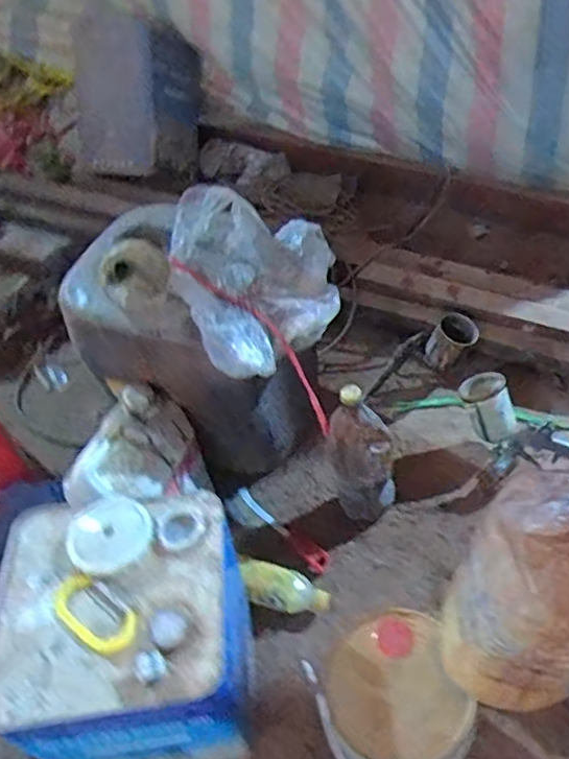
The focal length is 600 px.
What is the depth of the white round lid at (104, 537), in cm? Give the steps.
Opposite edges: (65, 538), (154, 538)
Physical span ≈ 9.9 cm
Span in the image = 154 - 65 = 89 px
Depth = focal length * physical span / span in the image = 600 * 9.9 / 89 = 66.7 cm
